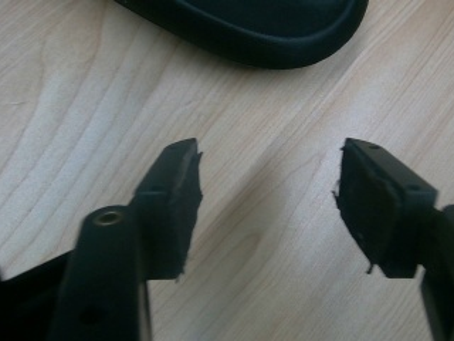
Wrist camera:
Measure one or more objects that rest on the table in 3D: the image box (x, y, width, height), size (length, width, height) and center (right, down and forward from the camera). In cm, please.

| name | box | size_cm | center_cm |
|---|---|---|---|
| black plastic object | [336, 139, 101, 139] | [4.6, 1.1, 6.4] | [5.1, 1.2, 11.3] |

